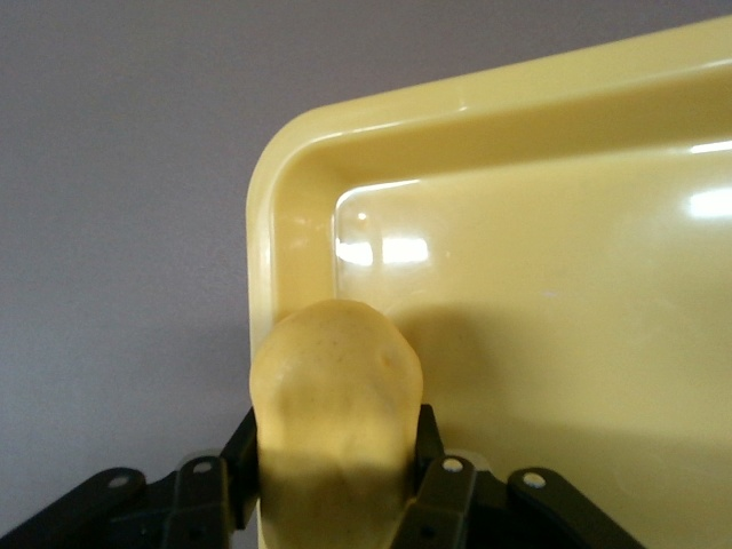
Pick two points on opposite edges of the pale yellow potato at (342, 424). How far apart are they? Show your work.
Real size ≈ 4.7 cm
Opposite edges: (257, 424), (416, 424)
Size in pixels = 416 − 257 = 159 px
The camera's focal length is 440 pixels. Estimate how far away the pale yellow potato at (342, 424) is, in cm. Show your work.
Distance from the camera = focal length × real size ÷ size in pixels = 440 × 4.7 ÷ 159 = 13.0 cm
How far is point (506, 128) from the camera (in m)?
0.146
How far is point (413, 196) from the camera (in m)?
0.184
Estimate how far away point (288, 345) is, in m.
0.132
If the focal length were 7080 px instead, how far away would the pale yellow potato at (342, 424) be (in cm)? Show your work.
Distance from the camera = focal length × real size ÷ size in pixels = 7080 × 4.7 ÷ 159 = 209.3 cm
